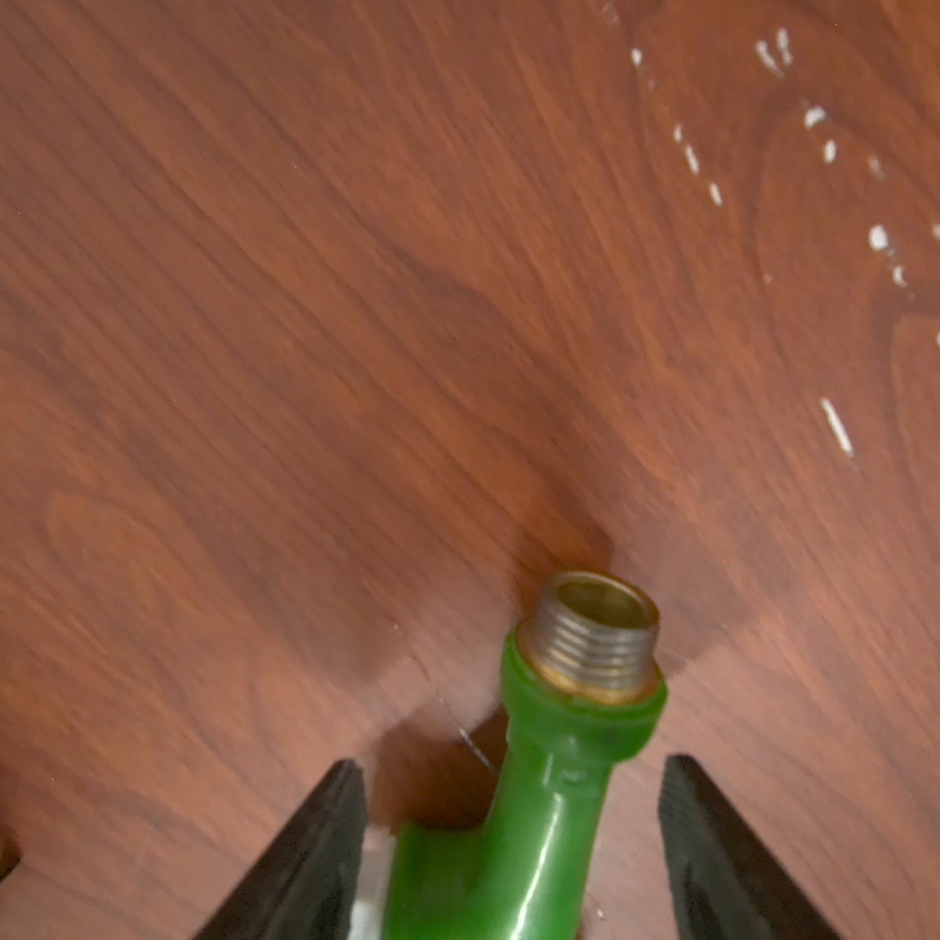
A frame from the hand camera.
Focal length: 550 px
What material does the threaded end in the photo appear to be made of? The threaded end appears to be made of metal.
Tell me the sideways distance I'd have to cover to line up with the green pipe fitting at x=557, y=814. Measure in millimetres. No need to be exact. right by 5 millimetres
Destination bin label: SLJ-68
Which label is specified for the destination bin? The label is SLJ-68.
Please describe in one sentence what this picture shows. A green, pipe-like object with a threaded metal end lies between two dark gripper fingers above a scuffed, reddish-brown wood-grain surface.
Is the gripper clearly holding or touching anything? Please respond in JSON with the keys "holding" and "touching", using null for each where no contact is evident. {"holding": null, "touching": null}
